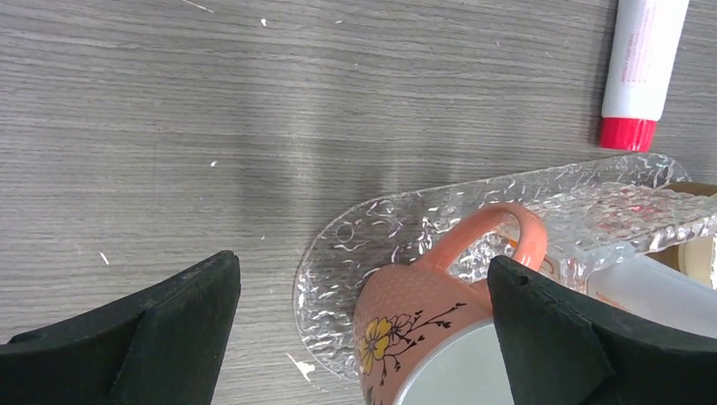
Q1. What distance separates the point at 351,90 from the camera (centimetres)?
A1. 22.1

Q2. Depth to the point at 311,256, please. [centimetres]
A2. 23.1

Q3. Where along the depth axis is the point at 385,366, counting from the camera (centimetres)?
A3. 14.8

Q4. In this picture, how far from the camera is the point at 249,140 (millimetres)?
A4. 212

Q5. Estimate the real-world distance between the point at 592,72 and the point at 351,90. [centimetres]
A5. 15.5

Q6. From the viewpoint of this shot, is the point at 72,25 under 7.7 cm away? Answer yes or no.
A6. no

